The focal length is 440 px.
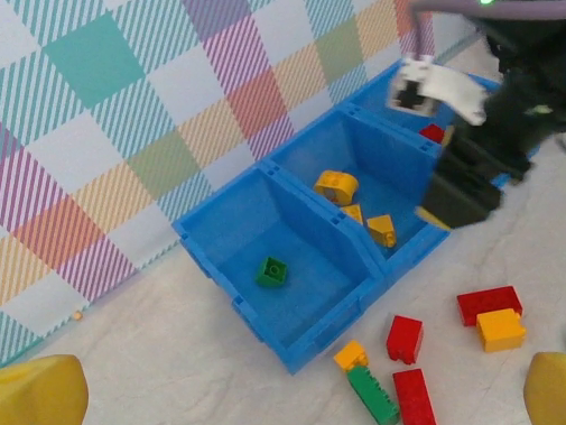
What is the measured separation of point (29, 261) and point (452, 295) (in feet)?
1.877

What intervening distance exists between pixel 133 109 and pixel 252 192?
0.196 meters

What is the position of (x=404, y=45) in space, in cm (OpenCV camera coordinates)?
(22.8, -31.5, 81.7)

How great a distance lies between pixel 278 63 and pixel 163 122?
203 mm

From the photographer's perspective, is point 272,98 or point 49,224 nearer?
point 49,224

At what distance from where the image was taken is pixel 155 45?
0.577 metres

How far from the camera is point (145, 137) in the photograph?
2.073 feet

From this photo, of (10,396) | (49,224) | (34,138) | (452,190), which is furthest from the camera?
(49,224)

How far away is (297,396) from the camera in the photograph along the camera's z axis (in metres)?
0.504

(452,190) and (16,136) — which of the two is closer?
(452,190)

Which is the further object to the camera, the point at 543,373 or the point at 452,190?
the point at 452,190

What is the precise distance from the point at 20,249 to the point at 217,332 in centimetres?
29.5

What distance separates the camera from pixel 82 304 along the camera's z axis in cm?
70.8

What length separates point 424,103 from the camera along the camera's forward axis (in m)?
0.344

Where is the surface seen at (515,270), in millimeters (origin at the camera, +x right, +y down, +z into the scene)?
(284, 71, 524)

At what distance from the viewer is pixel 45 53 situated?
515mm

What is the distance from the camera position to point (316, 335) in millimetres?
486

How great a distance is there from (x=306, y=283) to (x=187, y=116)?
0.975 feet

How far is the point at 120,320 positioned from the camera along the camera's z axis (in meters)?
0.659

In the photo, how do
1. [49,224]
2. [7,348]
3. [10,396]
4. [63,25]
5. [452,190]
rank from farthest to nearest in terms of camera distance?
[7,348], [49,224], [63,25], [452,190], [10,396]

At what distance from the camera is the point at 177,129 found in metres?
0.653

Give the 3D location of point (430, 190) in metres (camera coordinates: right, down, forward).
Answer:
(0.119, -0.018, 0.349)

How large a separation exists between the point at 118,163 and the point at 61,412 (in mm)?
584
